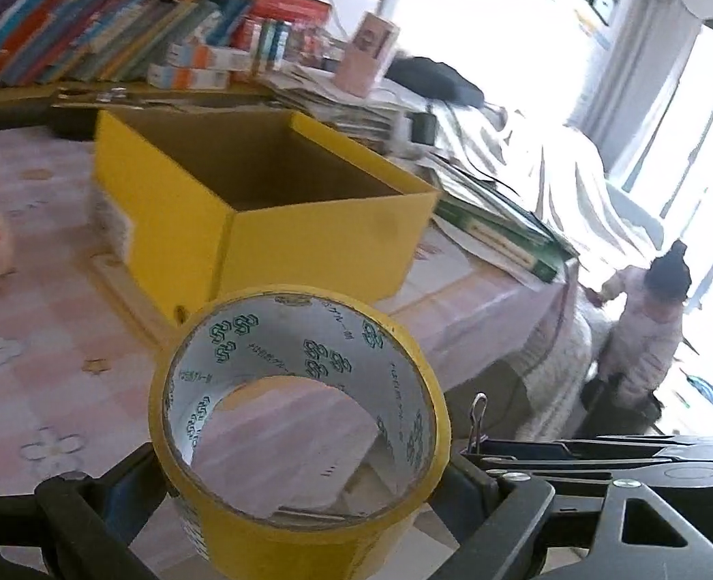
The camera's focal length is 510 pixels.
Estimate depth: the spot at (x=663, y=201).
3.61 metres.
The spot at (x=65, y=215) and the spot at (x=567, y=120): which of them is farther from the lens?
The spot at (x=567, y=120).
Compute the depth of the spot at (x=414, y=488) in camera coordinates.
0.11 metres.
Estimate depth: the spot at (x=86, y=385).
0.29 metres.
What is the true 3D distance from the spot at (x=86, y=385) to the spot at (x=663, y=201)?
4.36 metres.
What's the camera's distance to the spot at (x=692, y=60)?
3.10 metres.
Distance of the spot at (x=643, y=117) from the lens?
3.31 metres.
